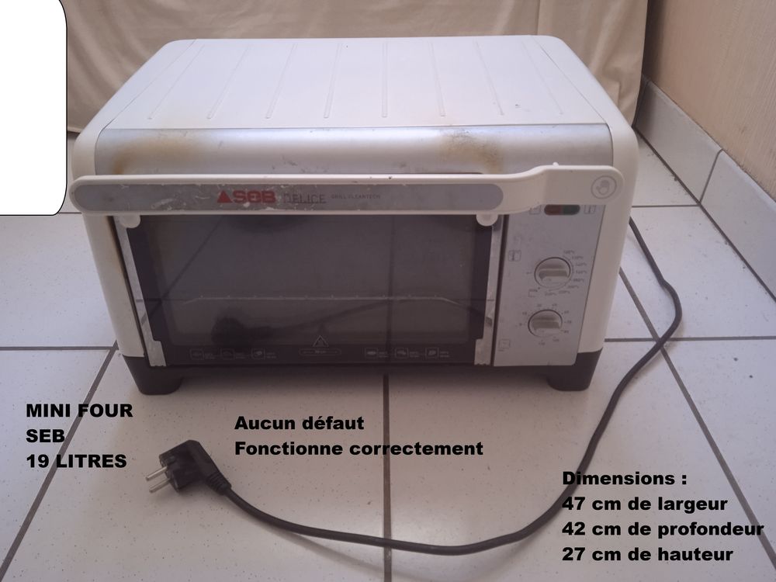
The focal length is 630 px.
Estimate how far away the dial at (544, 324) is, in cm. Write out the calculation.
Opposite edges: (527, 322), (562, 322)
Physical span: about 3.2 cm
Span in the image = 562 - 527 = 35 px
Distance from the camera = focal length * physical span / span in the image = 630 * 3.2 / 35 = 57.6 cm
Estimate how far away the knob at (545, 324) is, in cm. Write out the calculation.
Opposite edges: (527, 322), (562, 322)
Physical span: about 3.2 cm
Span in the image = 562 - 527 = 35 px
Distance from the camera = focal length * physical span / span in the image = 630 * 3.2 / 35 = 57.6 cm
